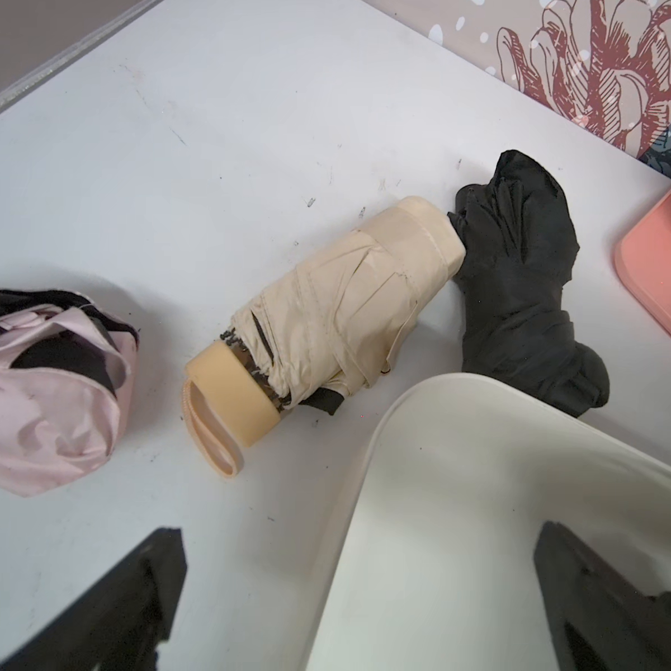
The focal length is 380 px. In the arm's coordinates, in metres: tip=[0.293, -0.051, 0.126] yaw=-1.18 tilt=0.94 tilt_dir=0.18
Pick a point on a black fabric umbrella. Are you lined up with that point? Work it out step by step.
Black fabric umbrella: pixel (511, 222)
Spot straight below the gripper: (300, 529)
Gap right in the picture: about 0.121 m
Gap up in the picture: about 0.170 m
Picture right, in the arm's axes = (cos(yaw), sin(yaw)) = (cos(-1.18), sin(-1.18)) = (0.381, -0.925)
Picture up, in the arm's axes = (-sin(yaw), cos(yaw)) = (0.925, 0.381)
Move = gap right * picture right + gap up * picture up = 0.121 * (0.381, -0.925) + 0.170 * (0.925, 0.381) = (0.203, -0.047) m
New position = tip + move = (0.293, -0.051) + (0.203, -0.047) = (0.496, -0.098) m
Length of the move = sqrt(0.203^2 + (-0.047)^2) = 0.208 m
Lined up (within 0.02 m)? 0.208 >= 0.02, so no
